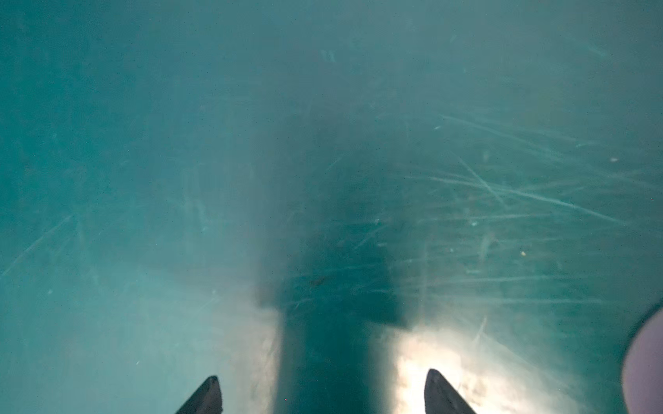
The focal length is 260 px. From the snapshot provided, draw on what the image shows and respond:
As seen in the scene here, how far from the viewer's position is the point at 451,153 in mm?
102

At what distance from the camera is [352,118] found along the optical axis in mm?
104

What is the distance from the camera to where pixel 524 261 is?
4.00 inches

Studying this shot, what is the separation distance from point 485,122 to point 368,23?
0.053m

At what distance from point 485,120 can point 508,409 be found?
0.357 feet

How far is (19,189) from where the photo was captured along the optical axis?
122 mm

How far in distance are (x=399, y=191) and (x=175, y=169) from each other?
94 mm

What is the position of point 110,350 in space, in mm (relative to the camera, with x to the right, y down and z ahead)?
(-114, 69, 124)

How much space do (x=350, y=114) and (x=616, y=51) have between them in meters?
0.086

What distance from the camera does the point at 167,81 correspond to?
0.361 ft

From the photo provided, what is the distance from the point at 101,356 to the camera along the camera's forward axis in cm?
12.5

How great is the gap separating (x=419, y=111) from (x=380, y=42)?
27 millimetres

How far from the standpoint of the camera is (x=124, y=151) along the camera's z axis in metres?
0.114

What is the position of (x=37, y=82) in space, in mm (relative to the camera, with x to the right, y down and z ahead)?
(-130, -51, 116)

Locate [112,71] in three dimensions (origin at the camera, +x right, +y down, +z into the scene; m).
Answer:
(-0.092, -0.053, 0.112)

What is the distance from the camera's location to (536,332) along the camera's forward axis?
0.103 metres

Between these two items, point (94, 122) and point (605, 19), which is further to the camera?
point (94, 122)

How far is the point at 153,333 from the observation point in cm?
12.1

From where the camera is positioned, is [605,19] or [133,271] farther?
[133,271]

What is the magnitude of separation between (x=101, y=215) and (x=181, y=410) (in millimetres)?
96
